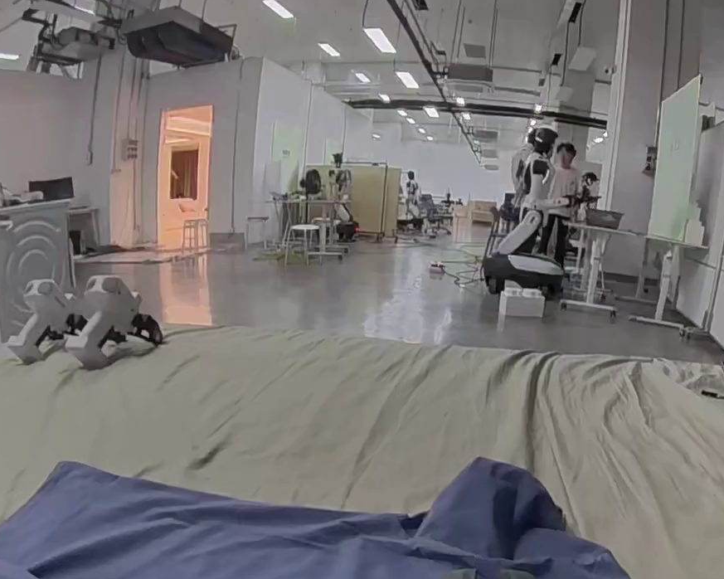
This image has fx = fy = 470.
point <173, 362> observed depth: 92.6 centimetres
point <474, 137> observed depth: 706.1 centimetres
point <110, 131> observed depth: 669.5 centimetres
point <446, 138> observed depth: 722.4 centimetres
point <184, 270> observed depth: 557.0 centimetres
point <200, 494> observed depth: 48.0 centimetres
